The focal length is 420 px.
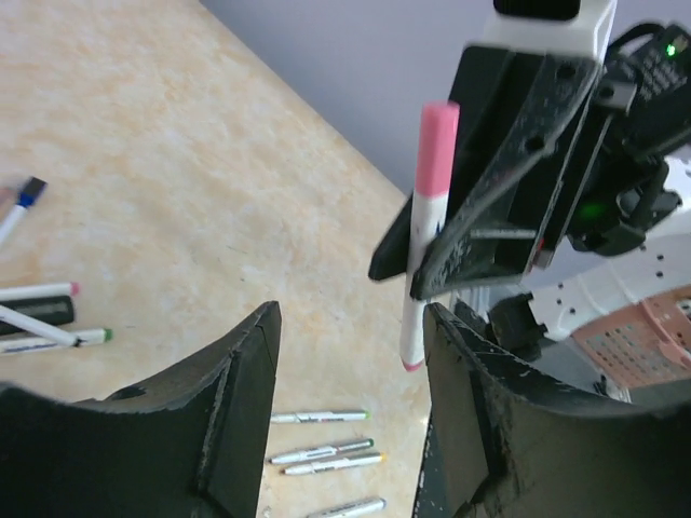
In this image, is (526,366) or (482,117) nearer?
(526,366)

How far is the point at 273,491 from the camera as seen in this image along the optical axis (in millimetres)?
387

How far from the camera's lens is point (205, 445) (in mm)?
73

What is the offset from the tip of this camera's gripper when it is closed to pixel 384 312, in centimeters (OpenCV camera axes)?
(4.8, 5.7, 46.0)

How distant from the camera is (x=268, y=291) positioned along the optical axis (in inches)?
19.51

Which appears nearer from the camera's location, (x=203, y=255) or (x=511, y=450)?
(x=511, y=450)

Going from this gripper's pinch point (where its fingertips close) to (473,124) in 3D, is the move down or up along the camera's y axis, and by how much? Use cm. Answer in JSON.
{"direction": "up", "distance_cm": 8.0}

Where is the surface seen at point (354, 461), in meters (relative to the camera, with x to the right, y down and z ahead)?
(0.004, 0.215, 0.448)

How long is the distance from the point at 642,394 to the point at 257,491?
1.191m

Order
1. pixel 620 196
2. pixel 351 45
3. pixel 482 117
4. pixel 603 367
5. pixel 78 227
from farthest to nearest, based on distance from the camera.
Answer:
pixel 603 367 → pixel 351 45 → pixel 78 227 → pixel 620 196 → pixel 482 117

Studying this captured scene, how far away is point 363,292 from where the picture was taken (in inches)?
23.62

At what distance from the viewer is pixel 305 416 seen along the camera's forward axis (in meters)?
0.439

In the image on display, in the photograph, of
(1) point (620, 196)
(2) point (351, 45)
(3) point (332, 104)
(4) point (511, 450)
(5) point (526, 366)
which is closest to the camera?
(4) point (511, 450)

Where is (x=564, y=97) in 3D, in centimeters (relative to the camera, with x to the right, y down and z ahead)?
(8.7, -6.6, 17.0)

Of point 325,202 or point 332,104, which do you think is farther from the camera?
point 332,104

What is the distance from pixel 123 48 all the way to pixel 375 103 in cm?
41.6

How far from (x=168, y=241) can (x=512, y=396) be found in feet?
1.431

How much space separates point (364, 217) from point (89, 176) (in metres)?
0.395

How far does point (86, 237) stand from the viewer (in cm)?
39.3

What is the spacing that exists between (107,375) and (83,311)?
60mm

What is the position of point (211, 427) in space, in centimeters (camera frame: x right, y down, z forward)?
(-2.5, 3.0, 7.6)

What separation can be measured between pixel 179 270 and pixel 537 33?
377 millimetres

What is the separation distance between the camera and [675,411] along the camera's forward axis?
0.037 meters

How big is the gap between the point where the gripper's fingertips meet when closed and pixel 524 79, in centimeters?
13.4

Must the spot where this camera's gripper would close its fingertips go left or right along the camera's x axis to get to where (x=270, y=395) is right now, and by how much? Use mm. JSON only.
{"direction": "left", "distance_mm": 26}

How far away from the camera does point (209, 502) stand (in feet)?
0.256

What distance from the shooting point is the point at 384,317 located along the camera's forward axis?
60.3 cm
